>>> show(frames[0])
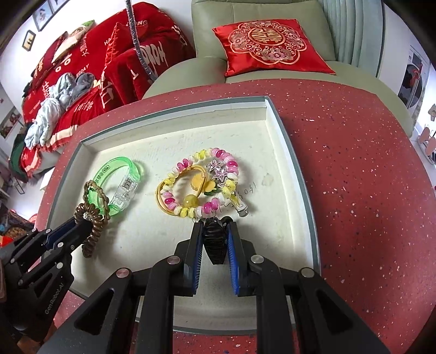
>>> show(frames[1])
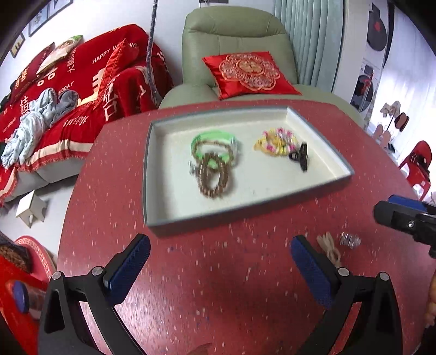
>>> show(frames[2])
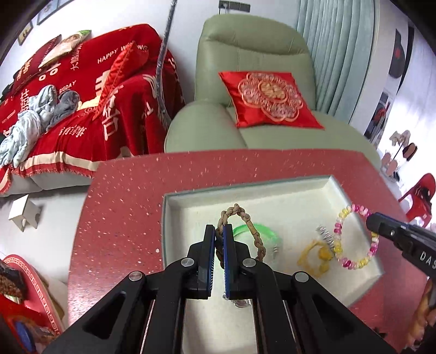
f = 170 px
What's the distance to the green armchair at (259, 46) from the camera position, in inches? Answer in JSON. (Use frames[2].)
{"value_in": 28.0}
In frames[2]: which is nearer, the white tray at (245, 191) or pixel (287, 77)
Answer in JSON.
{"value": "white tray at (245, 191)"}
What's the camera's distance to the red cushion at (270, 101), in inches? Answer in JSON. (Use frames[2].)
{"value_in": 24.4}
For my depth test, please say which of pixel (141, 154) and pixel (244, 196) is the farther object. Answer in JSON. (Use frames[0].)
{"value": "pixel (141, 154)"}
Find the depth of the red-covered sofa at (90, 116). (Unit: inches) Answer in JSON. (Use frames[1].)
{"value_in": 24.4}
